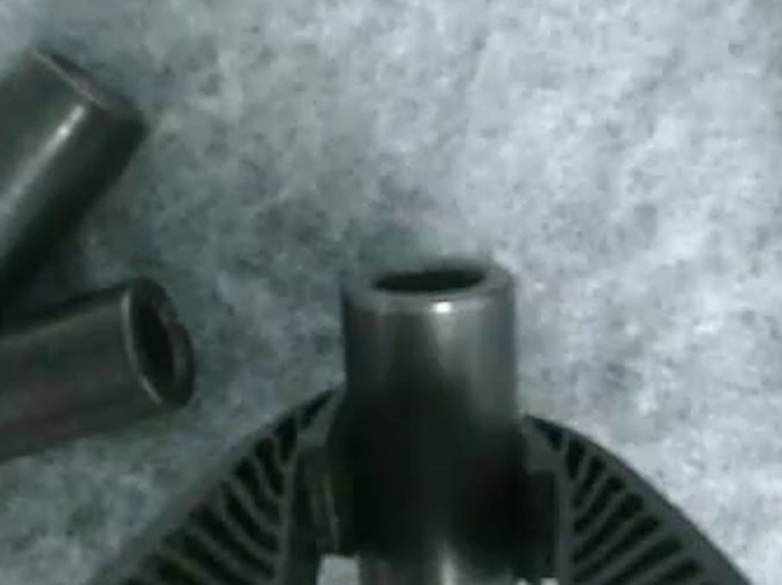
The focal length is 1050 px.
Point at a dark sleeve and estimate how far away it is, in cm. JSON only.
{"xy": [427, 361], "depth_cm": 10.8}
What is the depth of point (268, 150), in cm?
14.3
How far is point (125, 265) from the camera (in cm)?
14.3
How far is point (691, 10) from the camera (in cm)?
13.8
